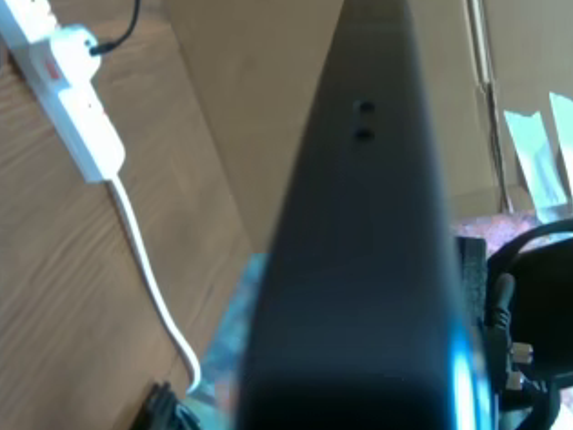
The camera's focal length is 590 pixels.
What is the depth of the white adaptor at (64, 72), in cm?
55.6
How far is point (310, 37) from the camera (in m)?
0.869
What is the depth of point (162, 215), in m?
0.757
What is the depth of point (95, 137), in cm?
60.3
